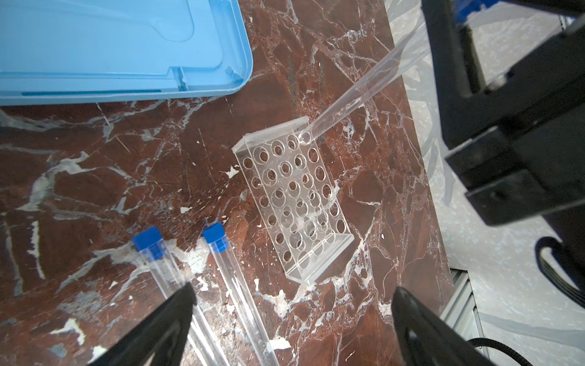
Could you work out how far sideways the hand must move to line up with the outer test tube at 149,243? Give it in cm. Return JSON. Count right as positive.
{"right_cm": -9.6}
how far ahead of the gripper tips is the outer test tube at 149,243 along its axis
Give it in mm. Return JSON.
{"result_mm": 48}
